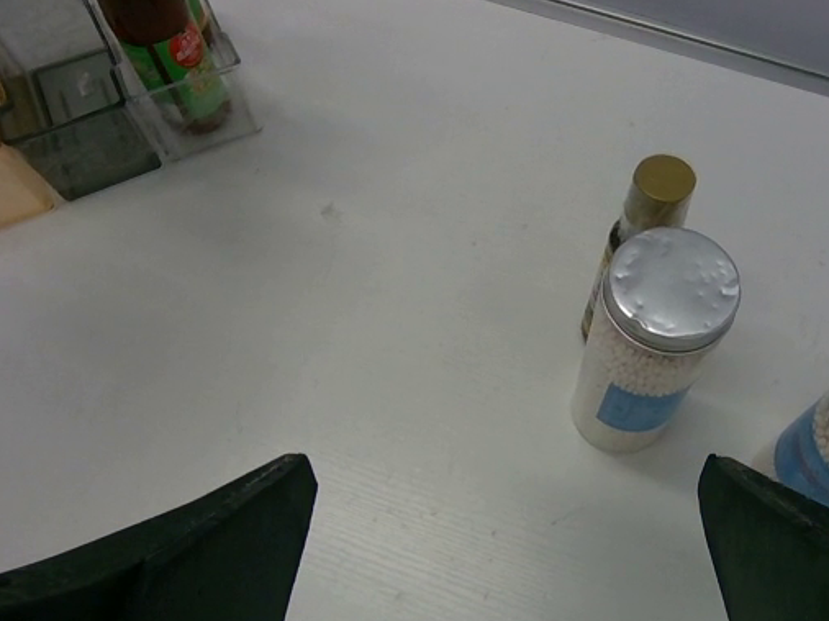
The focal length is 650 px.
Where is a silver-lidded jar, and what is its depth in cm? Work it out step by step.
Position in the image: (669, 290)
Edge pixels: (594, 313), (699, 365)
Size in pixels = sqrt((699 - 594)^2 + (365 - 313)^2) = 117 px
Actual size: about 5.1 cm
Depth = focal length * actual size / size in pixels = 650 * 5.1 / 117 = 28.3 cm
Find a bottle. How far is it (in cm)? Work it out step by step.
Position in the image: (153, 23)
Edge pixels: (134, 68), (202, 36)
Size in pixels = sqrt((202 - 134)^2 + (68 - 36)^2) = 75 px
Actual size: about 5.0 cm
Depth = focal length * actual size / size in pixels = 650 * 5.0 / 75 = 43.3 cm
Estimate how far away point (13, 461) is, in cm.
38.8
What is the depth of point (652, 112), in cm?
50.8
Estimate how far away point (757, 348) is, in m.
0.42
